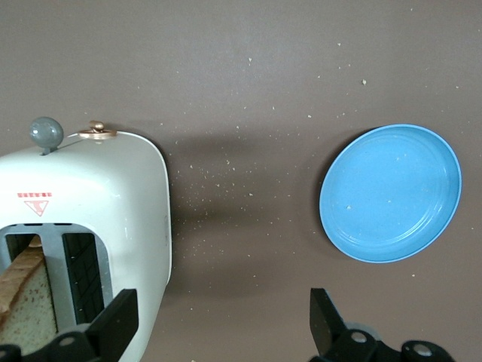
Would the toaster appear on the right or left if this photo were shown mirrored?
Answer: right
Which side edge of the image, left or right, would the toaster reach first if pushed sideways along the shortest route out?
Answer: left
